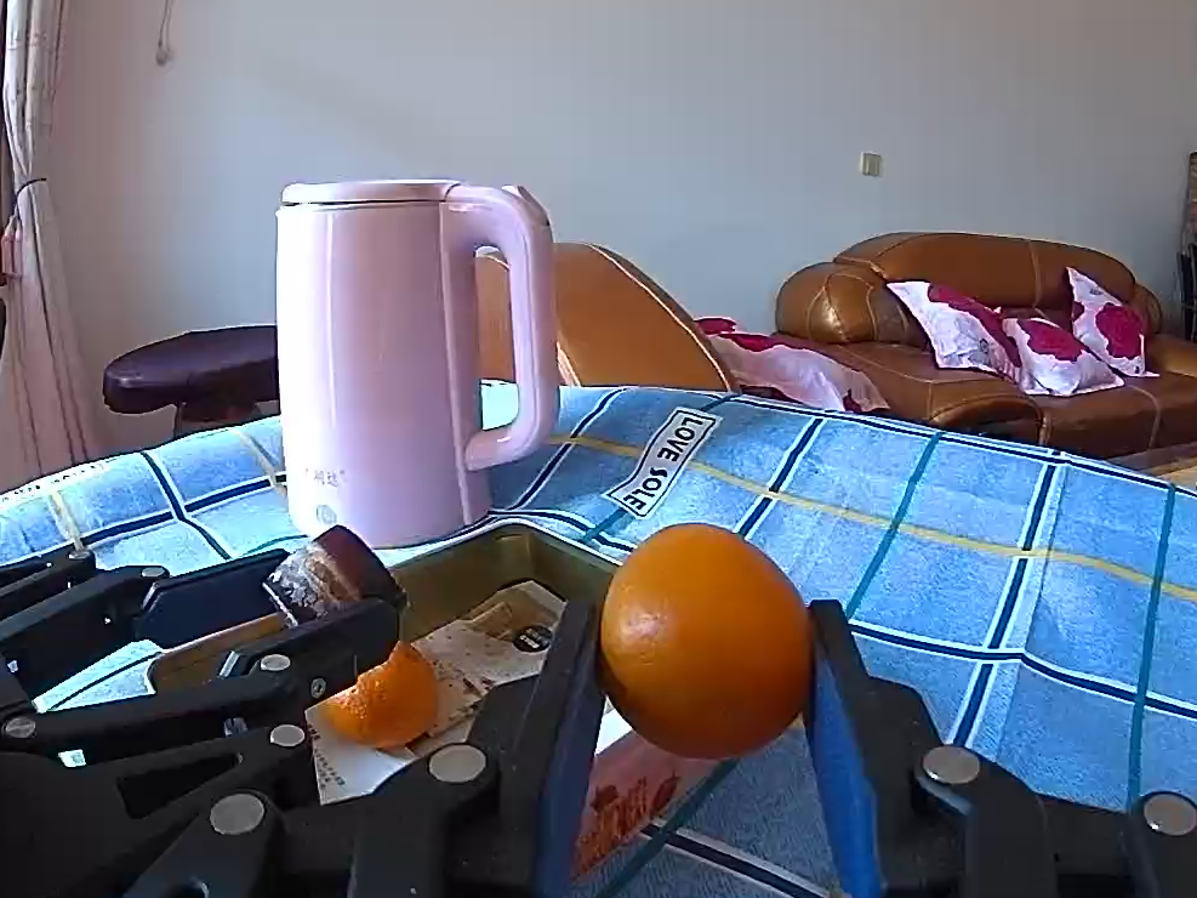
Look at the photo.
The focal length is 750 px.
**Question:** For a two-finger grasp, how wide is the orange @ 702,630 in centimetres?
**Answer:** 3.1 centimetres.

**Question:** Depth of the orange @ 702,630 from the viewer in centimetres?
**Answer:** 10.4 centimetres.

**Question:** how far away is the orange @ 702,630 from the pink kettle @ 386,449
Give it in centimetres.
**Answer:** 35.6 centimetres.

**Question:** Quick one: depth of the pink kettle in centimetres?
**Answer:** 41.0 centimetres.

